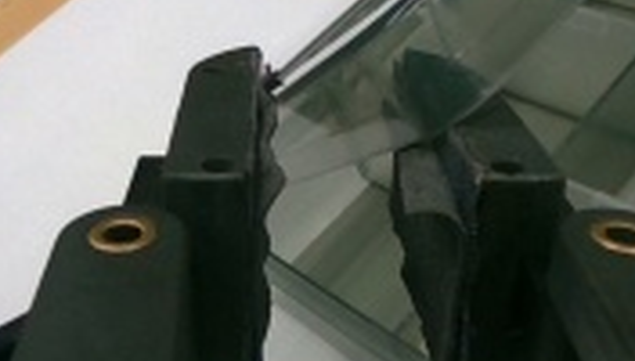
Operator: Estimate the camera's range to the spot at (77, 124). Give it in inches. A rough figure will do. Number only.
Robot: 12
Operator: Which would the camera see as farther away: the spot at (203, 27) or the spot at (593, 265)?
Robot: spot at (203, 27)
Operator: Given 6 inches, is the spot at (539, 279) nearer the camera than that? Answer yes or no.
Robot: yes
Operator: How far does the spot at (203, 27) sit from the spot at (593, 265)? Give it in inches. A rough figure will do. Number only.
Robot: 11
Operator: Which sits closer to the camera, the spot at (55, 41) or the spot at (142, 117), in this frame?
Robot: spot at (142, 117)
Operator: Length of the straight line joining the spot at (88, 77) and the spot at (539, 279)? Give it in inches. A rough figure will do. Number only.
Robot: 11
